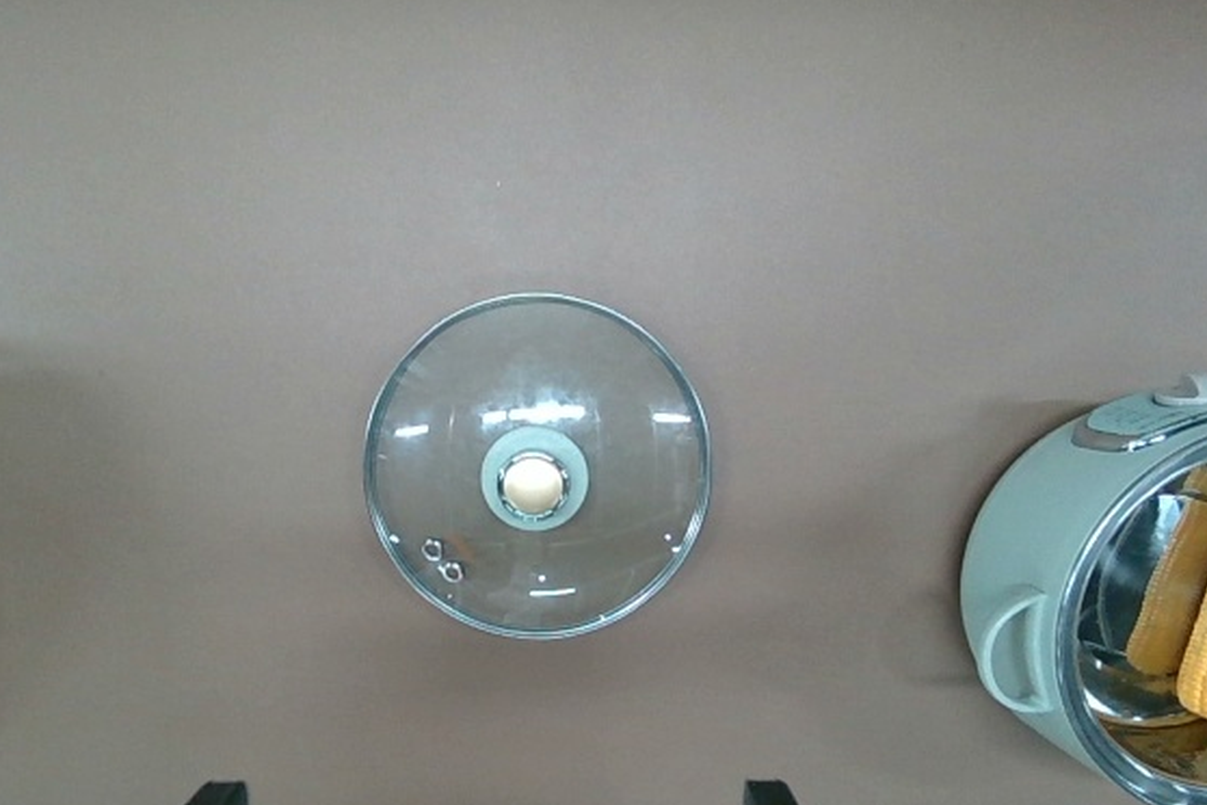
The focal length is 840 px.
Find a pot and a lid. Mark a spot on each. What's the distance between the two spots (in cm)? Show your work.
Pot: pixel (1119, 615), depth ≈ 50.8 cm
Lid: pixel (539, 468), depth ≈ 54.4 cm
Offset across the image ≈ 36.6 cm
Depth offset = 54.4 - 50.8 = 3.6 cm
Distance = √(offset across the image² + depth offset²) = √(36.6² + 3.6²) = 36.8 cm
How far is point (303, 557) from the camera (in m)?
0.590
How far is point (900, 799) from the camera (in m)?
0.617
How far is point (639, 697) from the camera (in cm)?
60.6
